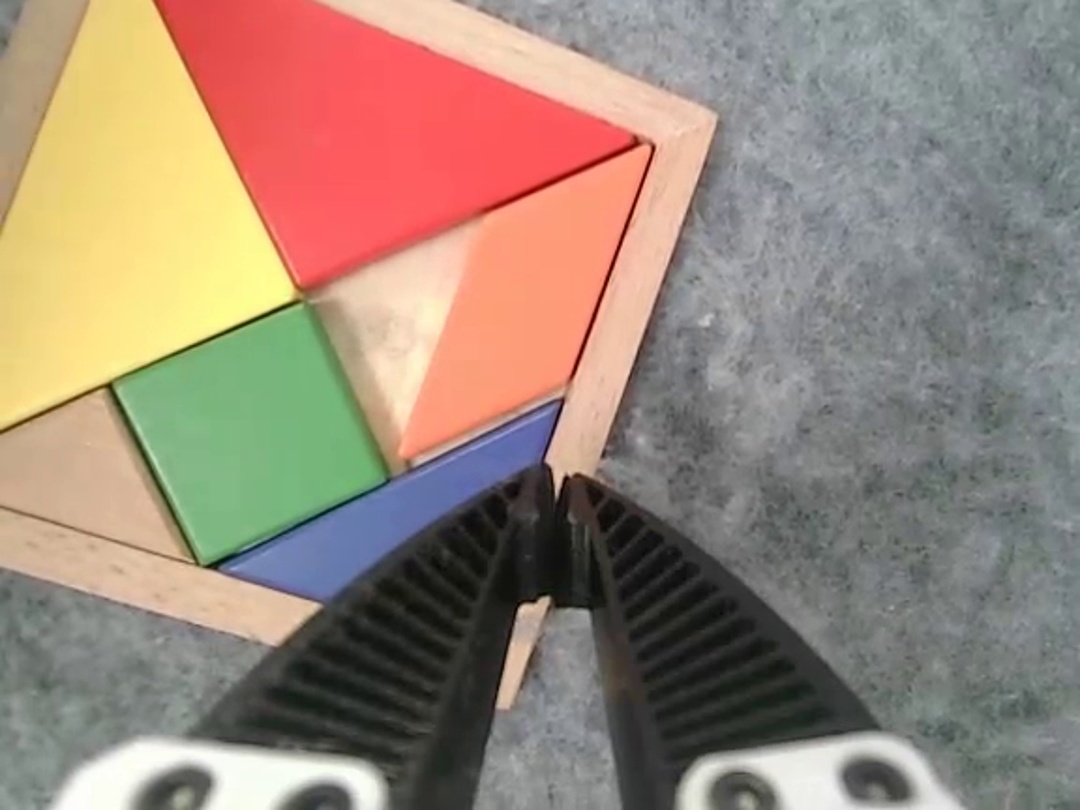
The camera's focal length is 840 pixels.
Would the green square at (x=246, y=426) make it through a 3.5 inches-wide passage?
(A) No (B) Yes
B
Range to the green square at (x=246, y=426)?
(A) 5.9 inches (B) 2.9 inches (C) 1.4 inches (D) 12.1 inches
A
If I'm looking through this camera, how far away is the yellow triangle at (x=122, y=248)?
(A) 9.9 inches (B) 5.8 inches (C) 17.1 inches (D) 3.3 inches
B
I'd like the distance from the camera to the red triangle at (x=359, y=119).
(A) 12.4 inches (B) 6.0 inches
B
